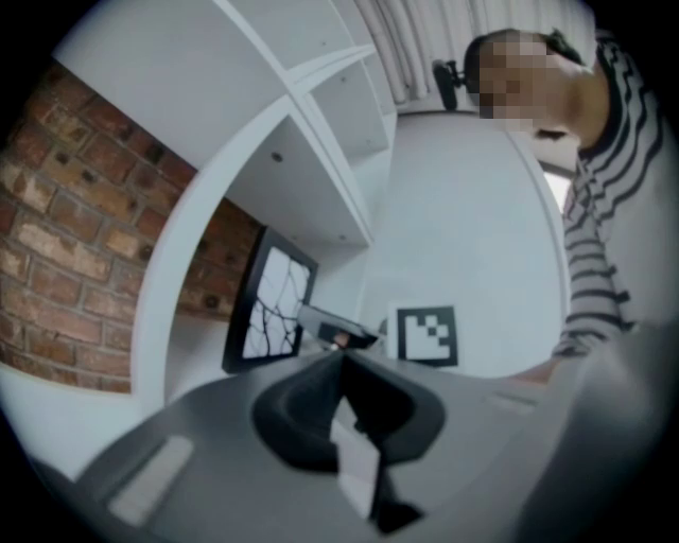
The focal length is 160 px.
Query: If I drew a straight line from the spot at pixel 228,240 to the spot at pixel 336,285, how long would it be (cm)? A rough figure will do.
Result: My estimate is 29 centimeters.
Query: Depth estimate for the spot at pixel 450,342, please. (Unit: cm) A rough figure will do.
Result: It's roughly 11 centimeters from the lens.
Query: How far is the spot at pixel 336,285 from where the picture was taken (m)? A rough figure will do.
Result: Somewhere near 0.32 meters.
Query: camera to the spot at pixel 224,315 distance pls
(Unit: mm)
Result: It's about 354 millimeters away.
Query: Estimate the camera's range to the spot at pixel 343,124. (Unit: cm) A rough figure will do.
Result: Estimated at 35 centimeters.
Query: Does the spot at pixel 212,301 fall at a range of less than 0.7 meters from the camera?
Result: Yep.
